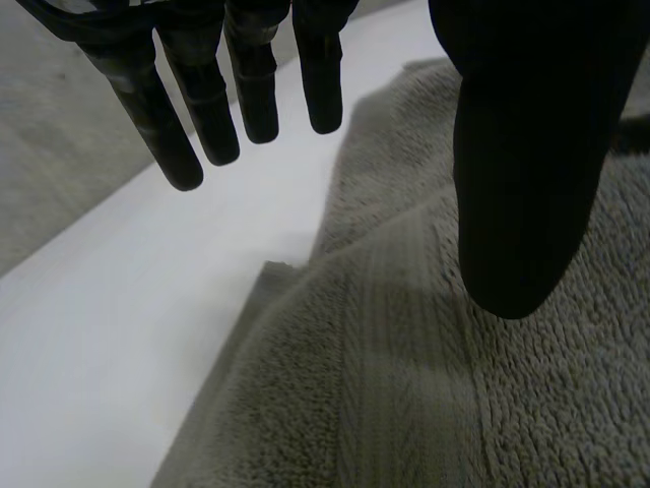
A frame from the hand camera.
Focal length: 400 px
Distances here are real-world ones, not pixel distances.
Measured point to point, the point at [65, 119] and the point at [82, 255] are 22.2 centimeters apart.
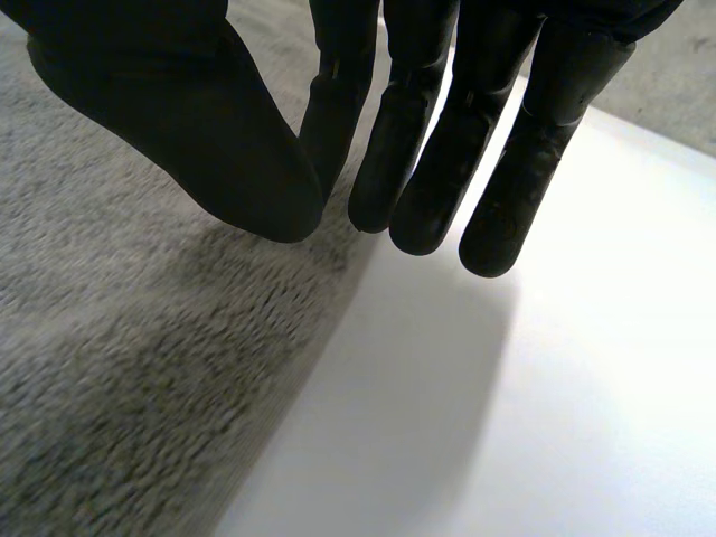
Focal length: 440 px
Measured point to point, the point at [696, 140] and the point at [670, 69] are 9.8 centimeters apart.
